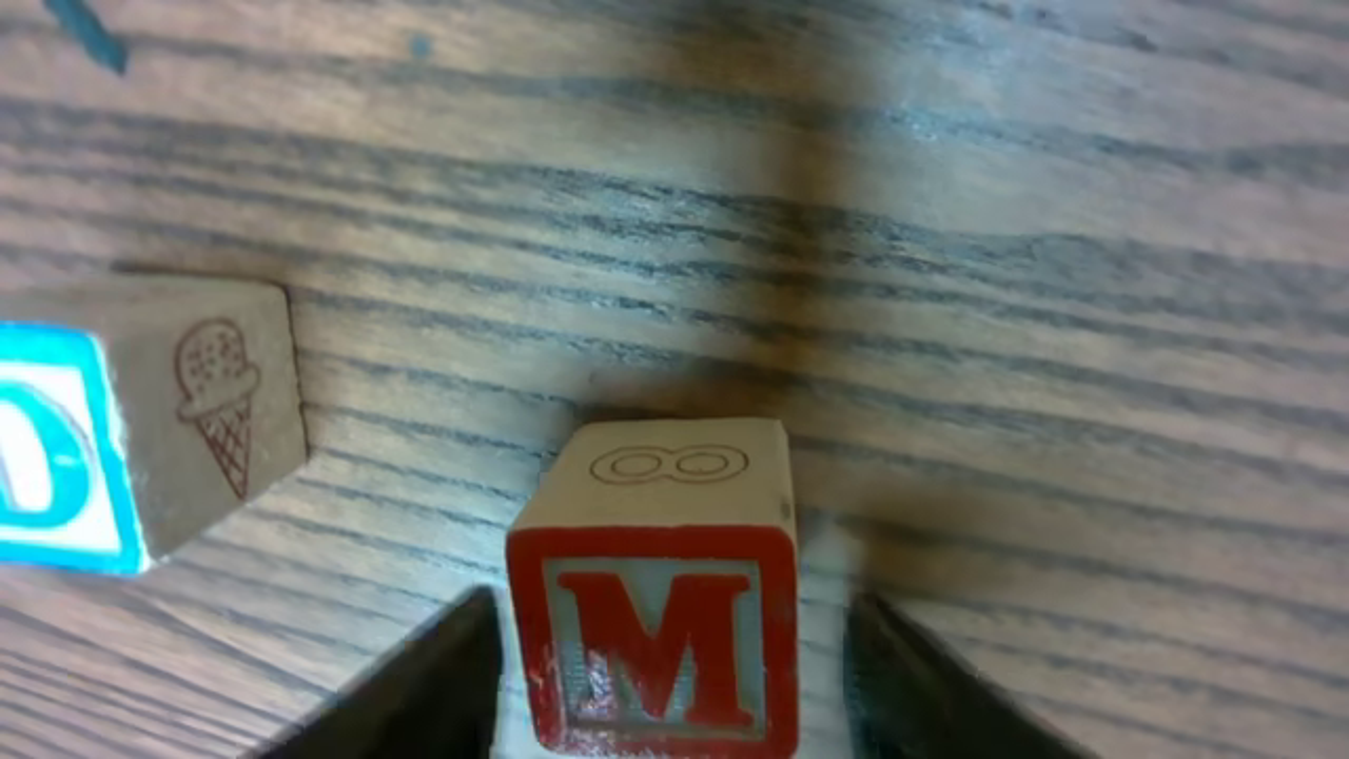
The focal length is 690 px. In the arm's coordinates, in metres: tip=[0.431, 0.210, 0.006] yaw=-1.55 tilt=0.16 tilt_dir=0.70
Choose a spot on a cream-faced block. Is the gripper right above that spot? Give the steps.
Cream-faced block: pixel (654, 534)
Where the gripper would land: (666, 627)
Gap right in the picture ≈ 0.001 m
Gap up in the picture ≈ 0.027 m
Picture right, in the arm's axes = (cos(yaw), sin(yaw)) = (cos(-1.55), sin(-1.55)) = (0.021, -1.000)
Picture up, in the arm's axes = (-sin(yaw), cos(yaw)) = (1.000, 0.021)
Move = gap right · picture right + gap up · picture up = 0.001 · (0.021, -1.000) + 0.027 · (1.000, 0.021) = (0.027, 0.000) m
New position = tip + move = (0.431, 0.210) + (0.027, 0.000) = (0.458, 0.210) m
Length of the move = √(0.027² + 0.000²) = 0.027 m
Lined up (within 0.02 m)? 0.027 ≥ 0.02, so no
